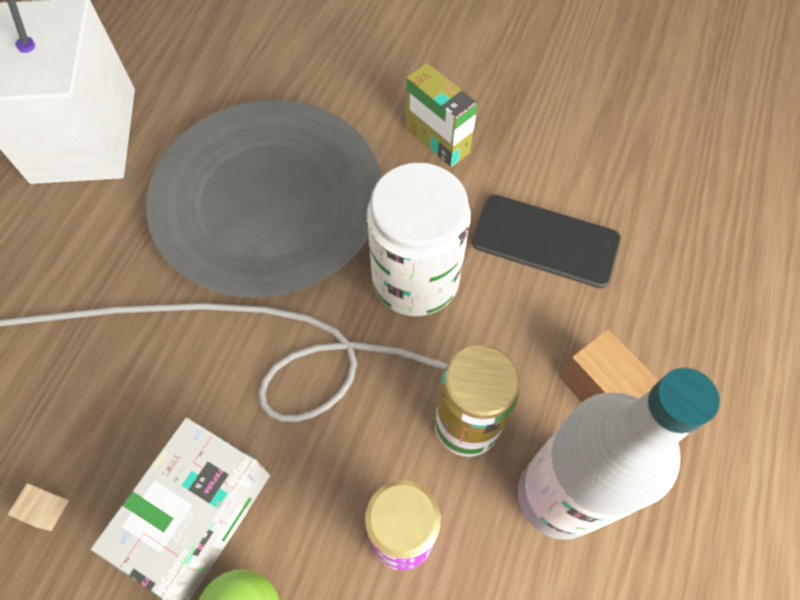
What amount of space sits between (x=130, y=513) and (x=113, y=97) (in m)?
0.455

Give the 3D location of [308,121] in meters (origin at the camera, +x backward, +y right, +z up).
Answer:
(-0.772, -0.105, 0.205)

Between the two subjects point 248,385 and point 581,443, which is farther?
point 248,385

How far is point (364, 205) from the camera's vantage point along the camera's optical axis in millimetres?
723

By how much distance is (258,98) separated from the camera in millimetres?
805

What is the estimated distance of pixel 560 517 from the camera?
1.684 feet

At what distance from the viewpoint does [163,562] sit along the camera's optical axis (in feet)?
1.698

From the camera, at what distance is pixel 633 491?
0.410 metres

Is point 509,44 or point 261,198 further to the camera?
point 509,44

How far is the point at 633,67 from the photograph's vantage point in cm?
82.5

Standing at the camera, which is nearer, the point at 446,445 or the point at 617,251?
the point at 446,445

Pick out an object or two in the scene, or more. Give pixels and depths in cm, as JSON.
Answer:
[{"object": "jar", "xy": [417, 237], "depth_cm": 55.5}, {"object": "box", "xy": [439, 114], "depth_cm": 70.6}]

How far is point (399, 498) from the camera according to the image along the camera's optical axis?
47.6 centimetres

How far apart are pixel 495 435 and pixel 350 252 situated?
24.5cm

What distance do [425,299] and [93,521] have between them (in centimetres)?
36.0

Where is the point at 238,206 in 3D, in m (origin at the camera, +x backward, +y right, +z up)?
(-0.735, -0.177, 0.102)

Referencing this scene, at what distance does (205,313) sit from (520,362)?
0.321 m

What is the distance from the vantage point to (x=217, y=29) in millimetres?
853
